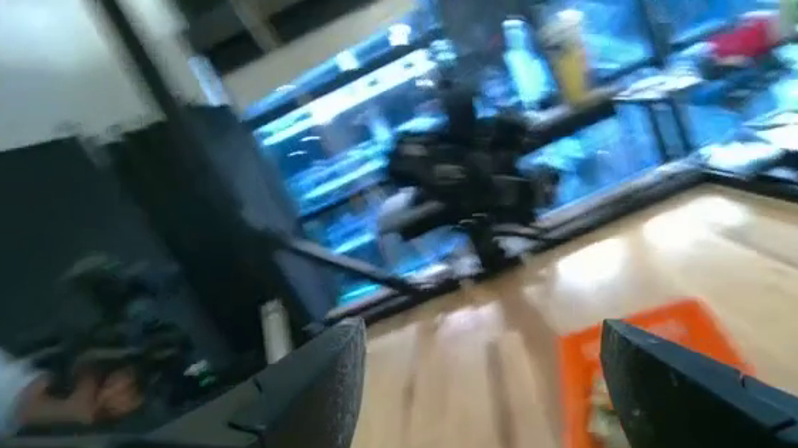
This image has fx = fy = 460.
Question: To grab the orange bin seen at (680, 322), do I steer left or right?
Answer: I'd say right.

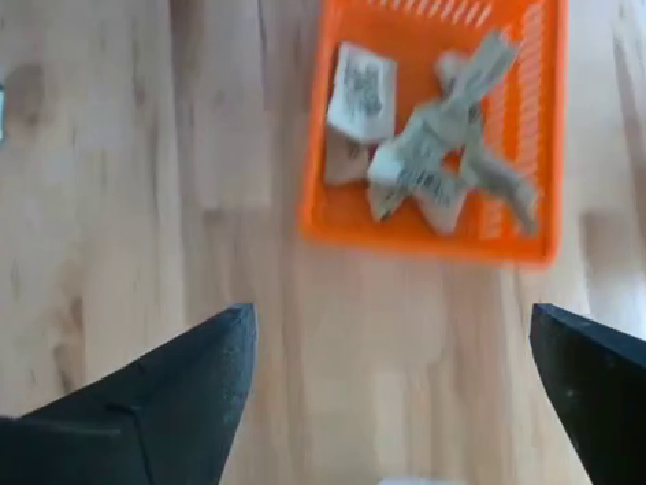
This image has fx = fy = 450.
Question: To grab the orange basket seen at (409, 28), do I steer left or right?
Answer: I'd say right.

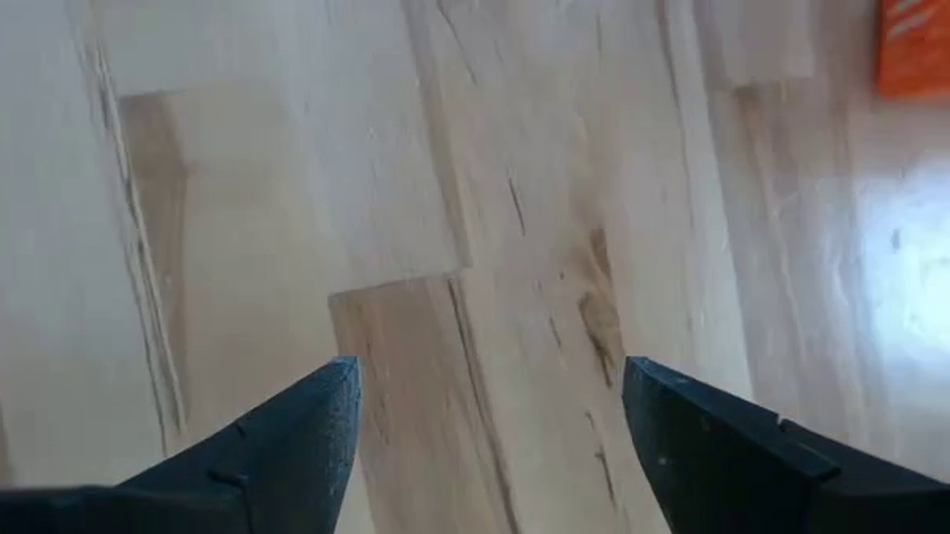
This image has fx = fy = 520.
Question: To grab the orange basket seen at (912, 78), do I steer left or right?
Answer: I'd say right.

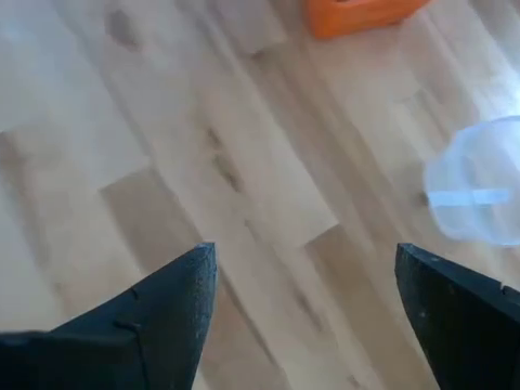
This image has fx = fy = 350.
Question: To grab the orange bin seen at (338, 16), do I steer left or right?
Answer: I'd say right.

